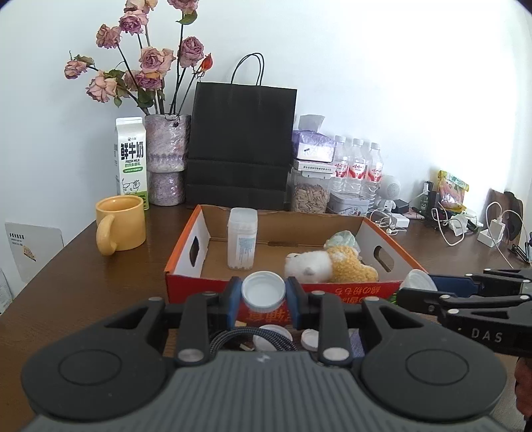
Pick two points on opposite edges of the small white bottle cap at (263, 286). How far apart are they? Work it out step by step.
Real span ~ 2.5 cm
Opposite edges: (263, 270), (263, 313)
Apparent span = 313 - 270 = 43 px
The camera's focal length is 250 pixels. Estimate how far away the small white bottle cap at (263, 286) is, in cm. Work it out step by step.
Distance = focal length * real span / apparent span = 250 * 2.5 / 43 = 14.5 cm
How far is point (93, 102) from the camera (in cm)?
58.3
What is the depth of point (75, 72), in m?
0.396
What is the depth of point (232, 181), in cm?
62.1
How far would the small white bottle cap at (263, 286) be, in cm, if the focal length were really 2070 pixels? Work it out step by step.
Distance = focal length * real span / apparent span = 2070 * 2.5 / 43 = 120.3 cm
